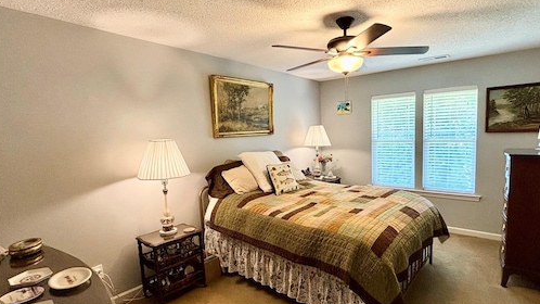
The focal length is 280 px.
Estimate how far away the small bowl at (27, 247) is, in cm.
152.9
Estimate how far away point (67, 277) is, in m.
1.254
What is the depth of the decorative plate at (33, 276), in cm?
127.6
